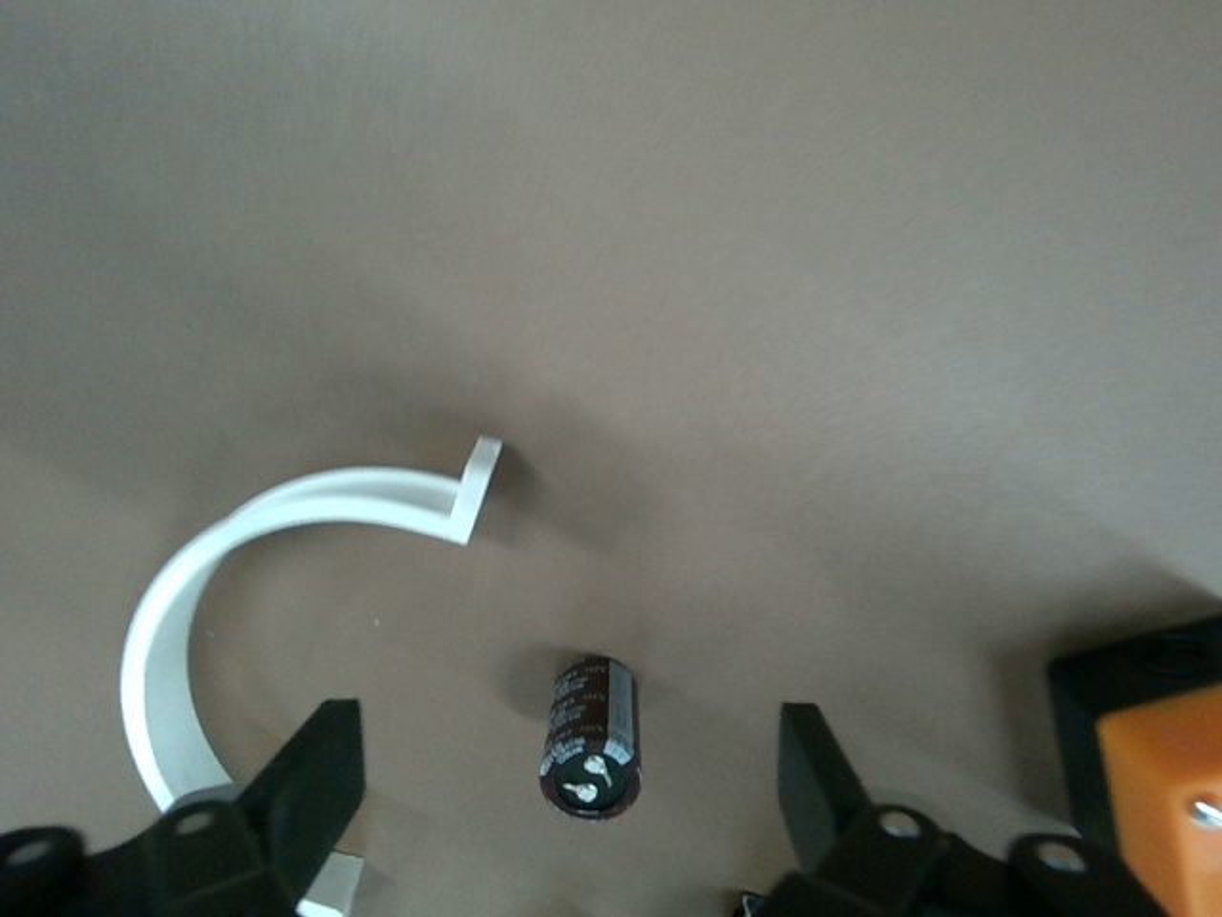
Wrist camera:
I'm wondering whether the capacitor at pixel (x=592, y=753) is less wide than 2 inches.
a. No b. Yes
b. Yes
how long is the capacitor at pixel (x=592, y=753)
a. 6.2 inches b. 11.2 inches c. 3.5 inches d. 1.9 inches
d. 1.9 inches
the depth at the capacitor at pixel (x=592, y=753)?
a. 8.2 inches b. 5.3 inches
a. 8.2 inches
